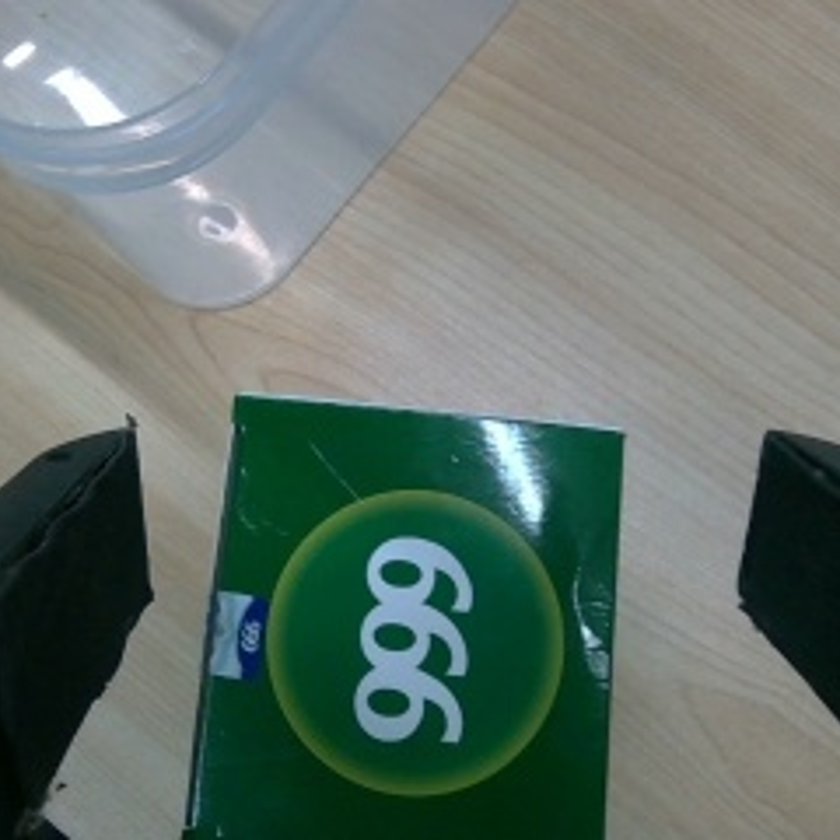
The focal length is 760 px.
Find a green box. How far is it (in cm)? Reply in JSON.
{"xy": [407, 715], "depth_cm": 13.5}
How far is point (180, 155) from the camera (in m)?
0.236
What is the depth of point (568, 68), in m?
0.239
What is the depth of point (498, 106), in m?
0.238
